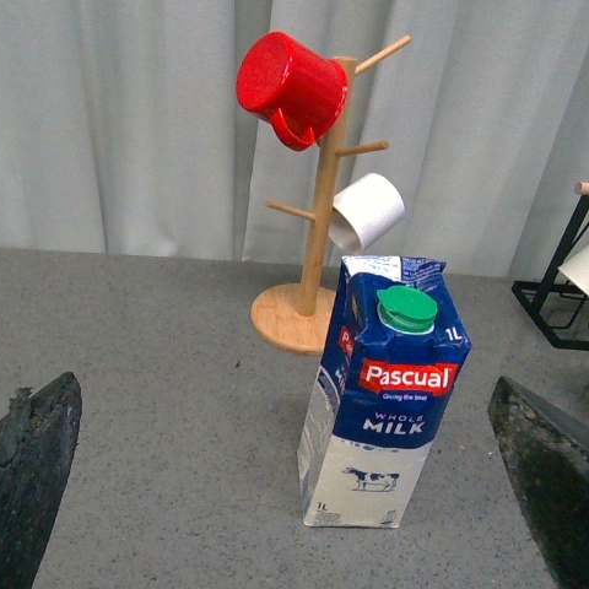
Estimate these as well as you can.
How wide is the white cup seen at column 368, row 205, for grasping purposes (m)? 0.087 meters
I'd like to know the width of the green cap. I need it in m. 0.031 meters
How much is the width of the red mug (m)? 0.094 meters
